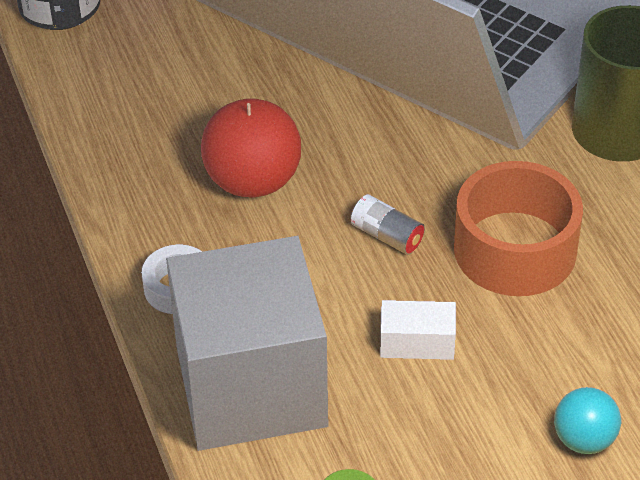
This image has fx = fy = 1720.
The camera is separated from the box seen at (x=249, y=342) by 110 cm.
The camera sees the block seen at (x=418, y=330) at a depth of 119 cm.
Of pixel (x=588, y=413) and pixel (x=605, y=21), the camera is farther from pixel (x=605, y=21).
In camera coordinates, the battery seen at (x=387, y=224) has a depth of 127 cm.
